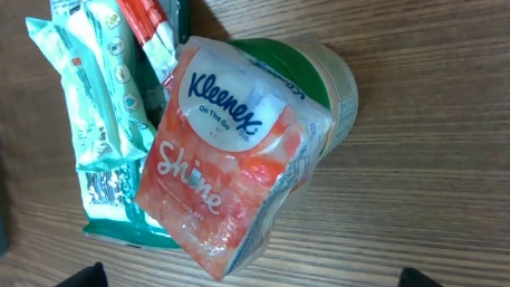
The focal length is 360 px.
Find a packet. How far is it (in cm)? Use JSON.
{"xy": [243, 130], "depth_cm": 11.1}
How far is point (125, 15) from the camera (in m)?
0.228
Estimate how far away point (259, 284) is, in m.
0.273
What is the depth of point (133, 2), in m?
0.224
